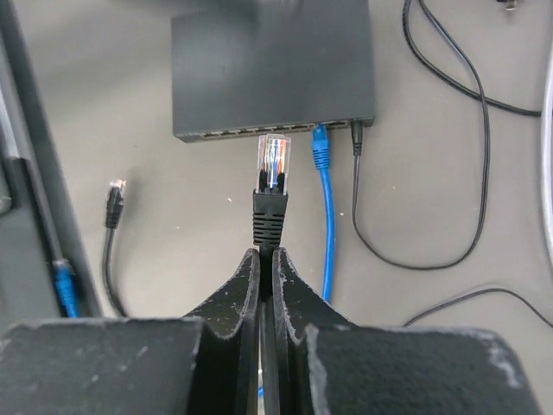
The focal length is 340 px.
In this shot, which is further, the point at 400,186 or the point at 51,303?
the point at 51,303

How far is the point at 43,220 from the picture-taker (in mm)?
313

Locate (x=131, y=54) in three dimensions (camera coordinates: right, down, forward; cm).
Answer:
(-13.2, -14.2, 30.7)

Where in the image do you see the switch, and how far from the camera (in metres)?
(272,65), 0.261 metres

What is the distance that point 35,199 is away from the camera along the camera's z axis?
31.4 centimetres

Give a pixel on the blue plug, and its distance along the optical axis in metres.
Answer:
(321, 156), 0.260 metres

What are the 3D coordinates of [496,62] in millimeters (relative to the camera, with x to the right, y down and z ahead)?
(170, -114, 259)

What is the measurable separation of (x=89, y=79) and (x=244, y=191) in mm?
184

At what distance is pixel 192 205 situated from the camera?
28.9cm

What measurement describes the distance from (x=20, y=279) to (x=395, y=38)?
388 mm

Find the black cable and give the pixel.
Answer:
(269, 220)

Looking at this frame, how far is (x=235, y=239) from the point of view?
282 millimetres

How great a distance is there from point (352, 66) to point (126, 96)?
7.87 inches

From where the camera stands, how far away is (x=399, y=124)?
0.879 feet

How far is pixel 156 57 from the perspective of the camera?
11.92 inches

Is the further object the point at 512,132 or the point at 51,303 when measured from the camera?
the point at 51,303

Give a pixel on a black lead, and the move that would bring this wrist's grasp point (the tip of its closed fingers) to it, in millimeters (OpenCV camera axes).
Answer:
[356, 133], offset (65, -79, 109)

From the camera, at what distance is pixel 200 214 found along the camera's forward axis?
0.288 metres

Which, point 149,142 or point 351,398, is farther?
point 149,142

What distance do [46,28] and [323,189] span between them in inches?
12.17

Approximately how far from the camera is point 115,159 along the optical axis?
0.303 meters
